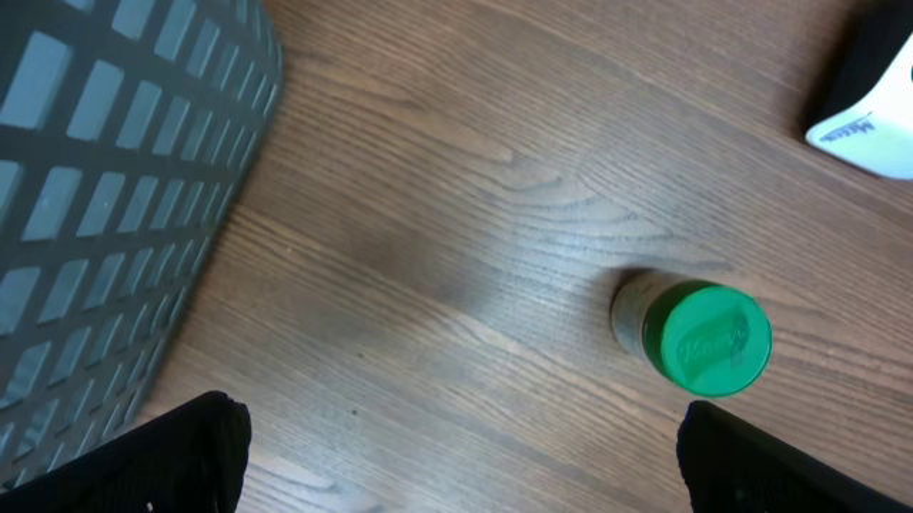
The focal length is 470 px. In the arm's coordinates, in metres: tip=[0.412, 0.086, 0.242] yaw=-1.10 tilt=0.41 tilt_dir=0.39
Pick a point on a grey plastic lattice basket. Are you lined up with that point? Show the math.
Grey plastic lattice basket: at (140, 79)
Where the gripper would land: (444, 286)
Error right in the picture ≈ -0.113 m
Error up in the picture ≈ 0.093 m
Picture right, in the arm's axes = (cos(yaw), sin(yaw)) = (cos(-1.10), sin(-1.10)) = (0.454, -0.891)
Picture up, in the arm's axes = (-sin(yaw), cos(yaw)) = (0.891, 0.454)
Move = error right × picture right + error up × picture up = -0.113 × (0.454, -0.891) + 0.093 × (0.891, 0.454) = (0.032, 0.143) m
Goal = tip + move = (0.412, 0.086) + (0.032, 0.143) = (0.444, 0.229) m
Length of the move = √(0.032² + 0.143²) = 0.147 m
Lined up (within 0.02 m)? 0.147 ≥ 0.02, so no
